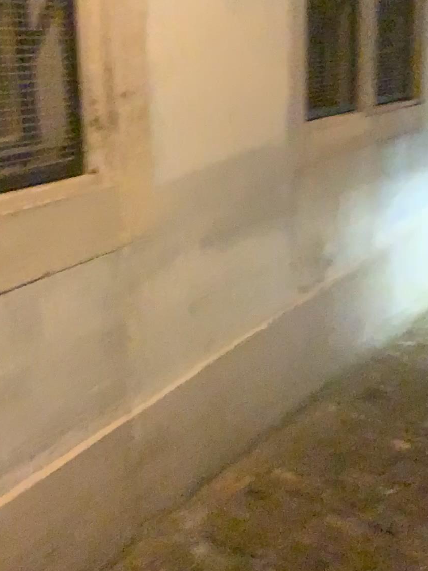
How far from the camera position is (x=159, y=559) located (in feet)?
7.03

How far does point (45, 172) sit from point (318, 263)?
1.72 metres

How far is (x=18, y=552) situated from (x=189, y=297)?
0.89m

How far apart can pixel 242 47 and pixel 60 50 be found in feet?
2.79

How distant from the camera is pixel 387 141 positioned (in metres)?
4.13

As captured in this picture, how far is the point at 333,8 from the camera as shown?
11.3ft

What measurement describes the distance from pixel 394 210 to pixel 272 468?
6.67 ft

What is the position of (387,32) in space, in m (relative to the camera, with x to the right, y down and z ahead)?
(0.90, -1.31, 4.17)

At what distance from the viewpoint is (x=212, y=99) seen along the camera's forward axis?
238 centimetres

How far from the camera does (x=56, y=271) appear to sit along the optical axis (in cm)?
180

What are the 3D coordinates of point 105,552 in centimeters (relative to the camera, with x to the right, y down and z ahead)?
(-28, 68, 212)

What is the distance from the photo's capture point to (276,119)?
2839mm

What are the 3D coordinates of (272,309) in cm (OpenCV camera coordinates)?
(21, 8, 296)

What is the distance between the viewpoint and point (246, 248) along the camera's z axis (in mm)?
2710

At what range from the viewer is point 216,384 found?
260cm

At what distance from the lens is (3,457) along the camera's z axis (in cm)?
171
